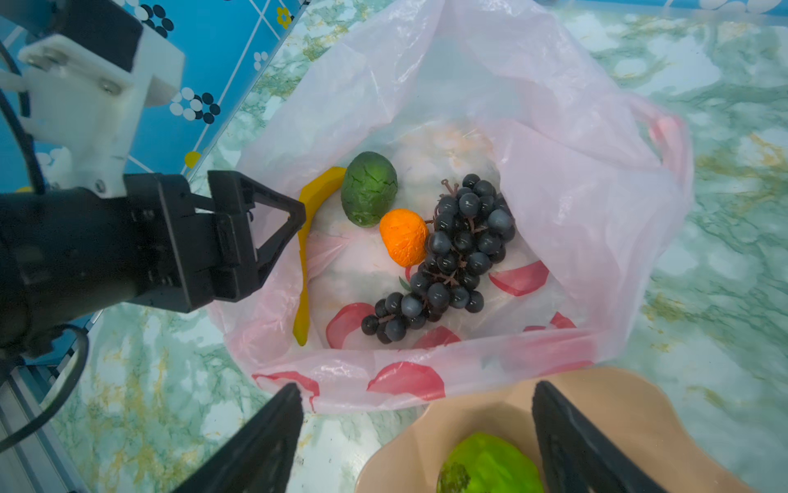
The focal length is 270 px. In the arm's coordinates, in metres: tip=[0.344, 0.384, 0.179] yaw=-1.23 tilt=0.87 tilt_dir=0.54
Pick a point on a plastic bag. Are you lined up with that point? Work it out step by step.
Plastic bag: at (553, 140)
Where the gripper would land if lowered straight down: (441, 383)
Offset right in the picture: about 0.083 m
Offset up in the picture: about 0.141 m
Picture right, in the arm's axes = (cos(yaw), sin(yaw)) = (cos(-1.23), sin(-1.23)) = (0.334, -0.942)
Picture up, in the arm's axes = (-sin(yaw), cos(yaw)) = (0.942, 0.334)
Move = offset right * picture right + offset up * picture up = 0.083 * (0.334, -0.942) + 0.141 * (0.942, 0.334) = (0.161, -0.031) m
Goal = tip + move = (0.344, 0.384) + (0.161, -0.031) = (0.505, 0.353) m
Length of the move = sqrt(0.161^2 + (-0.031)^2) = 0.164 m
Lined up (within 0.02 m)? 0.164 >= 0.02, so no
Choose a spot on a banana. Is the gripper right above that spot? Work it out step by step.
Banana: at (306, 239)
Where the gripper would land if lowered straight down: (441, 383)
Offset right in the picture: about -0.160 m
Offset up in the picture: about 0.131 m
Picture right, in the arm's axes = (cos(yaw), sin(yaw)) = (cos(-1.23), sin(-1.23)) = (0.334, -0.942)
Picture up, in the arm's axes = (-sin(yaw), cos(yaw)) = (0.942, 0.334)
Move = offset right * picture right + offset up * picture up = -0.160 * (0.334, -0.942) + 0.131 * (0.942, 0.334) = (0.070, 0.194) m
Goal = tip + move = (0.344, 0.384) + (0.070, 0.194) = (0.414, 0.578) m
Length of the move = sqrt(0.070^2 + 0.194^2) = 0.206 m
Lined up (within 0.02 m)? 0.206 >= 0.02, so no
